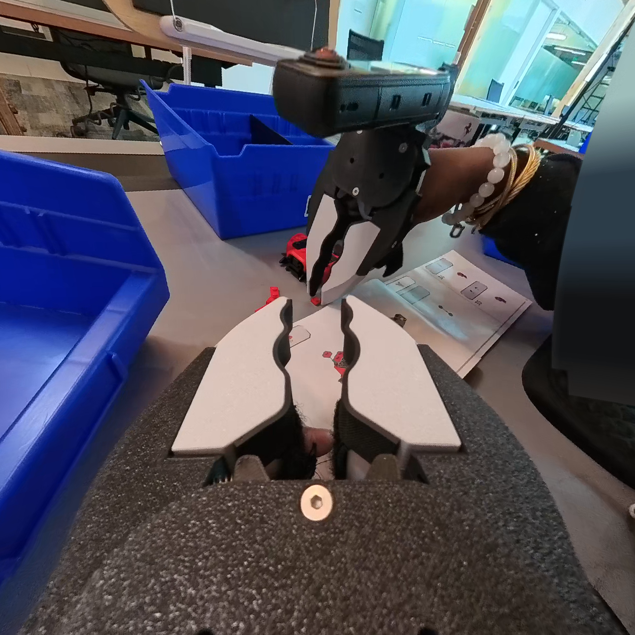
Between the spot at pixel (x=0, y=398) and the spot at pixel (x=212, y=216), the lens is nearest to the spot at pixel (x=0, y=398).
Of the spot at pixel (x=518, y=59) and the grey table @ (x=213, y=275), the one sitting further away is the spot at pixel (x=518, y=59).
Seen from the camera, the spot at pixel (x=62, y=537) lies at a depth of 12.2 centimetres.
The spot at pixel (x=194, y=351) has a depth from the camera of 20.3 centimetres.
